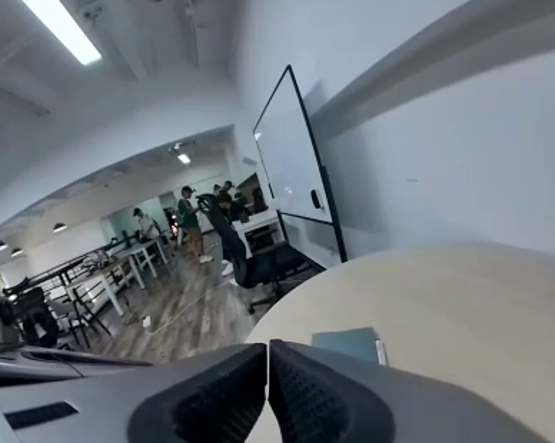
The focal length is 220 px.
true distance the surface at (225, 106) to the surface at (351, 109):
253 centimeters
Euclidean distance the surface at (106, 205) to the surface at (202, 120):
385 centimeters
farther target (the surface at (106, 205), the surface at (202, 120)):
the surface at (106, 205)
